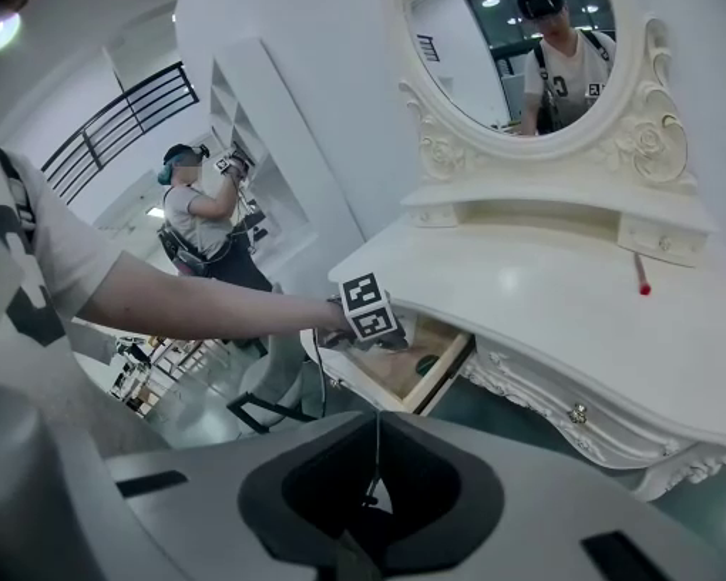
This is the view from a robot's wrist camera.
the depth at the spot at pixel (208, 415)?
1711 millimetres.
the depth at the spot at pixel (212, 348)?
2509 millimetres.
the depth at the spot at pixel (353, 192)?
1113 millimetres.
